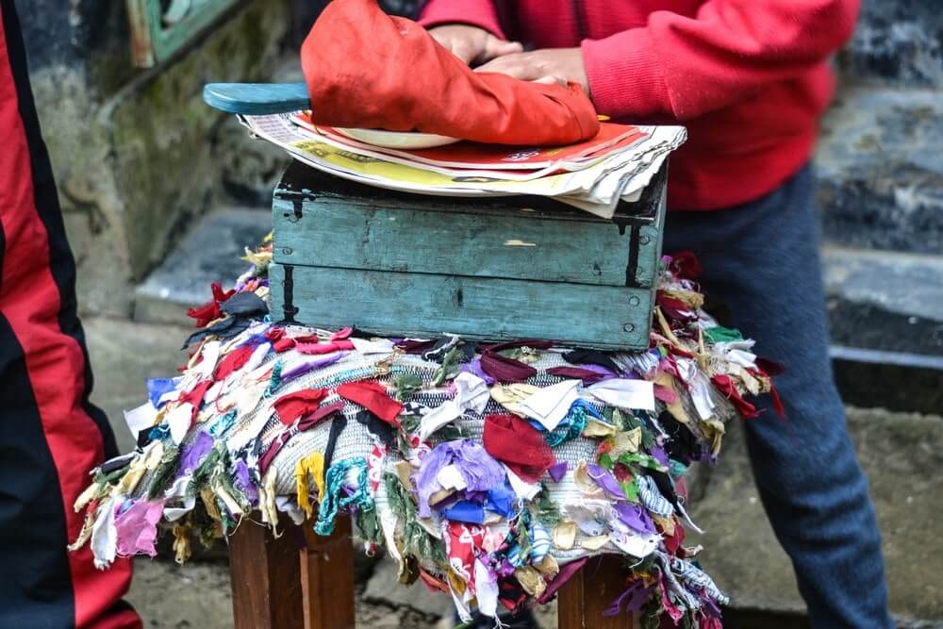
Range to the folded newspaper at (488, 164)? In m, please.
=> 1.48 meters
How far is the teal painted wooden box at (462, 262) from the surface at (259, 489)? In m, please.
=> 0.25 meters
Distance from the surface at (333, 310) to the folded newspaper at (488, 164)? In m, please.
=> 0.19 meters
